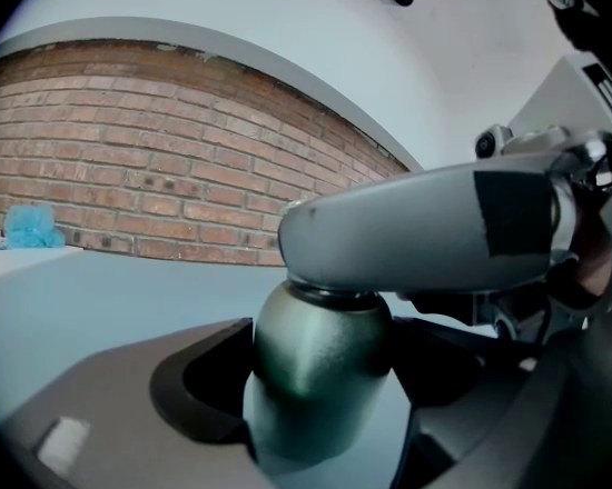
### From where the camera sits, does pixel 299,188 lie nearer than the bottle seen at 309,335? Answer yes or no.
no

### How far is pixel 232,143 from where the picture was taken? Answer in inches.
17.7 in

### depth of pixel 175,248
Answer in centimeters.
41.0 cm

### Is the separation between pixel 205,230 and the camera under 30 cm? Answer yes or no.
no

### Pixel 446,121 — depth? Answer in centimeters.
109.4 cm

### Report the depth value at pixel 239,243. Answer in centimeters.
50.3 cm

